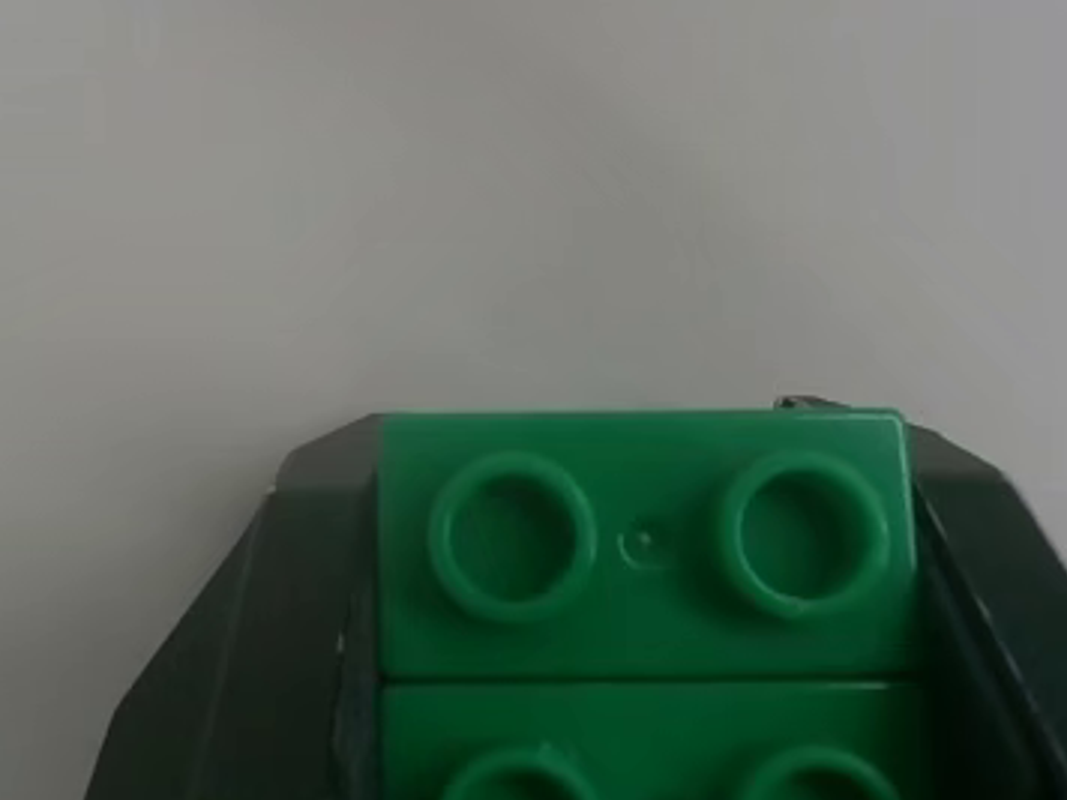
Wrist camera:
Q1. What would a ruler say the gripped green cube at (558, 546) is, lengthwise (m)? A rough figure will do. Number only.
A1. 0.03

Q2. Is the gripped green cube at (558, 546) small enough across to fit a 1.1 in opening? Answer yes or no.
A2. Yes

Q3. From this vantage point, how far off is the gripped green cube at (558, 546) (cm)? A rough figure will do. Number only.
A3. 7

